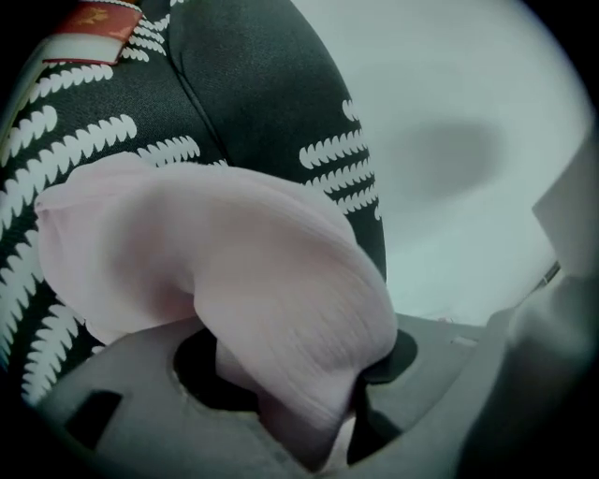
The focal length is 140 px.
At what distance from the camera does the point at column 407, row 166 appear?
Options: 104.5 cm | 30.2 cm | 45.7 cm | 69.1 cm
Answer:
30.2 cm
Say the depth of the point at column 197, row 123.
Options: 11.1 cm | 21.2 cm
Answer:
21.2 cm
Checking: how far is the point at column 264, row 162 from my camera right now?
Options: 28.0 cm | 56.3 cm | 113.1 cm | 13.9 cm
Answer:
28.0 cm
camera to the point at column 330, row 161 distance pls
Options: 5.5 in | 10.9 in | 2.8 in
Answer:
10.9 in
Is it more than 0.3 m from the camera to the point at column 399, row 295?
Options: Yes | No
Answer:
Yes
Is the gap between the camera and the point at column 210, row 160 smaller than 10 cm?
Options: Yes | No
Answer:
No
